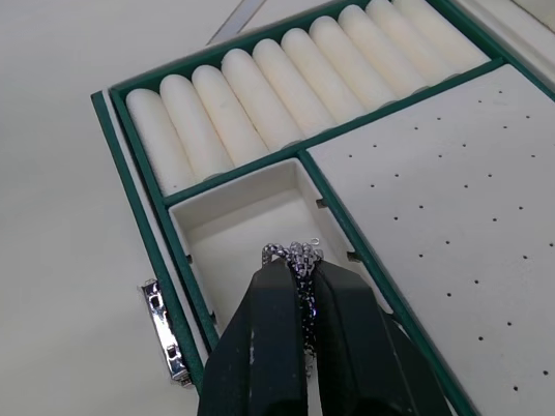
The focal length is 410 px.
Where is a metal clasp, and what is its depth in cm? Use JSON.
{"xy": [178, 372], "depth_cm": 11.7}
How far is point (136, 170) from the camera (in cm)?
14.7
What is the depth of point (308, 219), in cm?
14.9
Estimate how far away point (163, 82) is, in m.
0.170
